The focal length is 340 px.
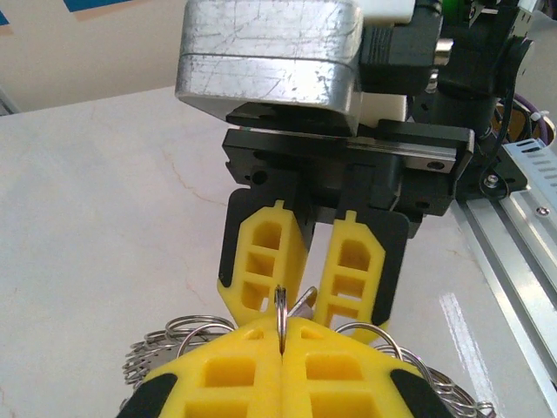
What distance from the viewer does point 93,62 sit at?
0.637 m

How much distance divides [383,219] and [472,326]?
205mm

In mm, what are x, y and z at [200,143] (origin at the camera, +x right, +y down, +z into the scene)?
(-110, -92, 482)

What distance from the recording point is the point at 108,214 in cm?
41.4

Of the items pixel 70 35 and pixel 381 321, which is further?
pixel 70 35

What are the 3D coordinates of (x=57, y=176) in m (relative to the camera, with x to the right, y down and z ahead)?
(-0.316, -0.046, 0.484)

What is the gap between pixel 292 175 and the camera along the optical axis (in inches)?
5.37

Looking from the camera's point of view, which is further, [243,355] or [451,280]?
[451,280]

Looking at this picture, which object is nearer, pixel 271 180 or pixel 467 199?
pixel 271 180

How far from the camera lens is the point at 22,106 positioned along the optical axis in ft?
2.281

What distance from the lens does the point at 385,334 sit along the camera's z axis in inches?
4.59

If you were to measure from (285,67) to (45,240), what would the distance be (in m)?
0.433

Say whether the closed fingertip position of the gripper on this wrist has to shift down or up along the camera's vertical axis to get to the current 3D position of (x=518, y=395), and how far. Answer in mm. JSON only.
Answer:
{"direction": "down", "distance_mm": 93}

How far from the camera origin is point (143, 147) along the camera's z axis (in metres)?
0.498

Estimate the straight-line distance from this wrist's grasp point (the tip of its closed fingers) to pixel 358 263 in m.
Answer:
0.050

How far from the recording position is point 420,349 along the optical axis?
0.856 ft

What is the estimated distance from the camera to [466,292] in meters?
0.285

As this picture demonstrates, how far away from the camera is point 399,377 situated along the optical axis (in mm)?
62

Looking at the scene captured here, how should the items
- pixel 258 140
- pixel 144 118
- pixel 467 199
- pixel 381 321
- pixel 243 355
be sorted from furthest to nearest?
pixel 144 118, pixel 467 199, pixel 258 140, pixel 381 321, pixel 243 355

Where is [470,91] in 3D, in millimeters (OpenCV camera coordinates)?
(180, -111, 319)

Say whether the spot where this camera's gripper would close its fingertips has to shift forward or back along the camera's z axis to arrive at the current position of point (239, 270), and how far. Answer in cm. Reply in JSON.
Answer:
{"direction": "forward", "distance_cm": 4.0}

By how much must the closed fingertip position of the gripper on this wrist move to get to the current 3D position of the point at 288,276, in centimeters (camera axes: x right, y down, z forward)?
(0.2, -0.7, 4.5)

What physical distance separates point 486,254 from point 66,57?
73.9 centimetres

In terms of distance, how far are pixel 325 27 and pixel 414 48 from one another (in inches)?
0.93

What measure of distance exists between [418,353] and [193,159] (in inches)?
13.66

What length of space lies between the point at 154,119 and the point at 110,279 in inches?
11.49

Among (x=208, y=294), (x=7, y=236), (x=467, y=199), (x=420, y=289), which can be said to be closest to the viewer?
(x=420, y=289)
